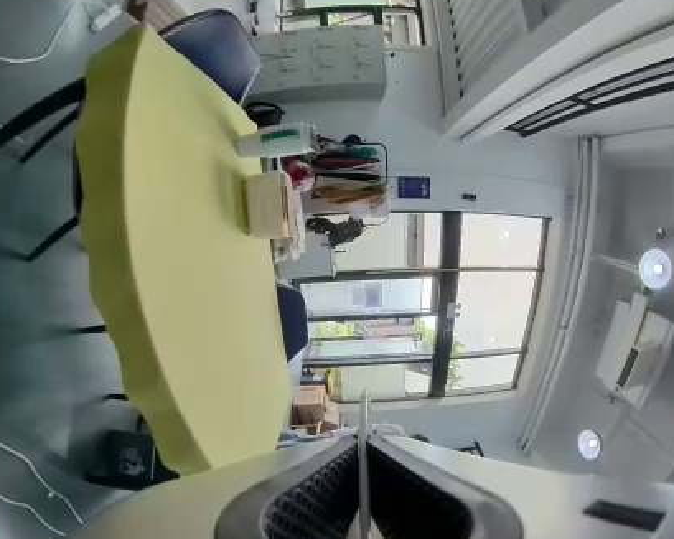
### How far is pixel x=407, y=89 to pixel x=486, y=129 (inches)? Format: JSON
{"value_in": 49.4}

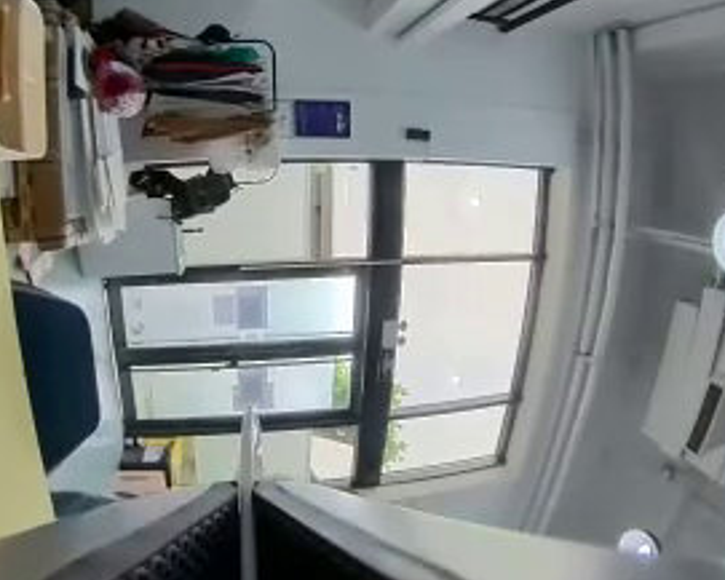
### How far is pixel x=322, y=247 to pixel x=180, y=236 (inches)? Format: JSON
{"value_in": 51.5}

